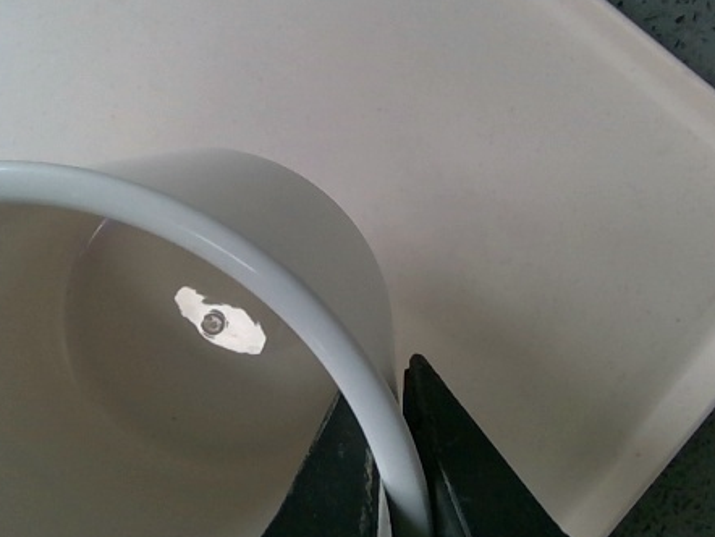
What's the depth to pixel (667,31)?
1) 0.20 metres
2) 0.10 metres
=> 1
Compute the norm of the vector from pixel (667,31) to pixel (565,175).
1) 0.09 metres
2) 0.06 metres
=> 2
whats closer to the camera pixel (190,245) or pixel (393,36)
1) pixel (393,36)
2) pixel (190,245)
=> 2
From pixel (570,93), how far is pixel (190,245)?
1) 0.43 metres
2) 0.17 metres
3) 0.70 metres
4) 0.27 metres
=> 2
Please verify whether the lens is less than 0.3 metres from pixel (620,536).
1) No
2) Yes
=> 2
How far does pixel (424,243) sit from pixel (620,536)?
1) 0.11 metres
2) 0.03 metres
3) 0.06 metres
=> 1
